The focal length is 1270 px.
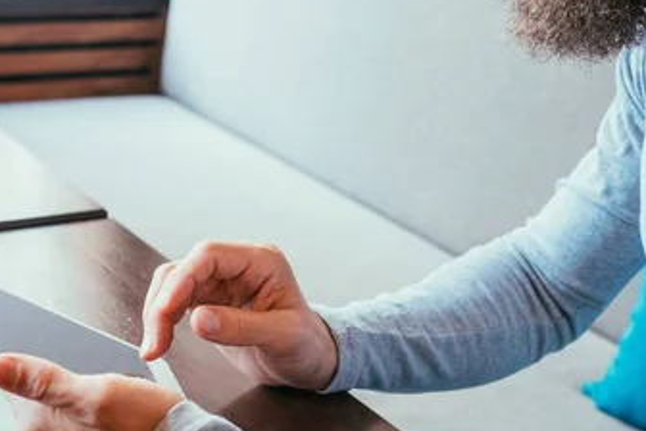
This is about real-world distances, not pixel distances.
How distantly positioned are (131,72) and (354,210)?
1.06 meters

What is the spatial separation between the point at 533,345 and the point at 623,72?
26cm

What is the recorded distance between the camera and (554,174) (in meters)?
1.95

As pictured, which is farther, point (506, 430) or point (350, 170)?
point (350, 170)

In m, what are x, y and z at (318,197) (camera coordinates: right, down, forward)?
(-0.01, -0.03, 2.40)

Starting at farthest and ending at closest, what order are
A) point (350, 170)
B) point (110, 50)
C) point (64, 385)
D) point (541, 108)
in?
point (110, 50), point (350, 170), point (541, 108), point (64, 385)

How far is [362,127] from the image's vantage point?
239 cm

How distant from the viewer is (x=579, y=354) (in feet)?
6.07

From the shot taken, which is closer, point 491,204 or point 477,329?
point 477,329

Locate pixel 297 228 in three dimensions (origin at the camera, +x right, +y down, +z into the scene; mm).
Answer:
(-45, 22, 2217)

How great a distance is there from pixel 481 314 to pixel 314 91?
143 centimetres

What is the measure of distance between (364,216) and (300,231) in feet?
0.56

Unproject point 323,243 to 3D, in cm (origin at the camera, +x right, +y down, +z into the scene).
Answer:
(0, 5, 216)

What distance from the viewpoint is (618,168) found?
1138 mm

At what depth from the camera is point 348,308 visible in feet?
3.55

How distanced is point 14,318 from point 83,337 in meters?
0.05

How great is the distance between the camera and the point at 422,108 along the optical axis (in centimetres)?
224

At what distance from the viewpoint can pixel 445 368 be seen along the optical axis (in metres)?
1.10

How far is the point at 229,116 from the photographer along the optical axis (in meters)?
2.79

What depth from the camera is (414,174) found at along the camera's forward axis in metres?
2.27

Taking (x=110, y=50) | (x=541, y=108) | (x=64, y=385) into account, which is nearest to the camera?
(x=64, y=385)

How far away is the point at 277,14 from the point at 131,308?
1.63 metres

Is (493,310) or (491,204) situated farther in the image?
(491,204)
